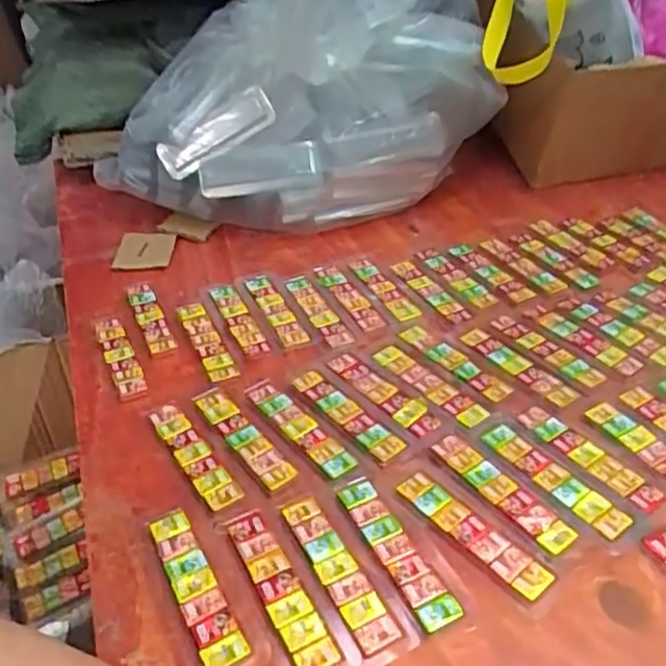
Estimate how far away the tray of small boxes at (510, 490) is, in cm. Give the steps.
Edge pixels: (442, 438), (568, 548)
True size ≈ 12.0 cm
Size in the image = √((568 − 442)² + (548 − 438)²) = 167 px
Focal length ≈ 670 px
Distance from the camera = focal length × true size / size in the image = 670 × 12.0 / 167 = 48.1 cm
